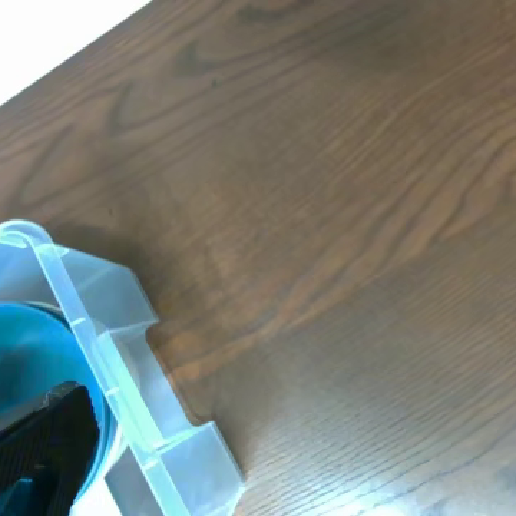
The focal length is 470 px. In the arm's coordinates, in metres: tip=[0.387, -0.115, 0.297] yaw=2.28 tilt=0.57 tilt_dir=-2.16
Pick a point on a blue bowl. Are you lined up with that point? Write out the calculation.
Blue bowl: at (3, 353)
Where the gripper would land: (374, 340)
Error right in the image ≈ -0.300 m
Error up in the image ≈ -0.012 m
Image right, in the arm's axes = (cos(yaw), sin(yaw)) = (cos(2.28), sin(2.28)) = (-0.651, 0.759)
Image up, in the arm's axes = (-sin(yaw), cos(yaw)) = (-0.759, -0.651)
Move = error right × image right + error up × image up = -0.300 × (-0.651, 0.759) + (-0.012) × (-0.759, -0.651) = (0.204, -0.220) m
New position = tip + move = (0.387, -0.115) + (0.204, -0.220) = (0.591, -0.335) m
Distance to move = √(0.204² + (-0.220)²) = 0.300 m
Lined up (within 0.02 m)? 0.300 ≥ 0.02, so no
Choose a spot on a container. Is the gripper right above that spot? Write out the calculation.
Container: at (175, 473)
Where the gripper would land: (374, 340)
Error right in the image ≈ -0.126 m
Error up in the image ≈ -0.083 m
Image right, in the arm's axes = (cos(yaw), sin(yaw)) = (cos(2.28), sin(2.28)) = (-0.651, 0.759)
Image up, in the arm's axes = (-sin(yaw), cos(yaw)) = (-0.759, -0.651)
Move = error right × image right + error up × image up = -0.126 × (-0.651, 0.759) + (-0.083) × (-0.759, -0.651) = (0.145, -0.042) m
New position = tip + move = (0.387, -0.115) + (0.145, -0.042) = (0.532, -0.157) m
Distance to move = √(0.145² + (-0.042)²) = 0.151 m
Lined up (within 0.02 m)? 0.151 ≥ 0.02, so no
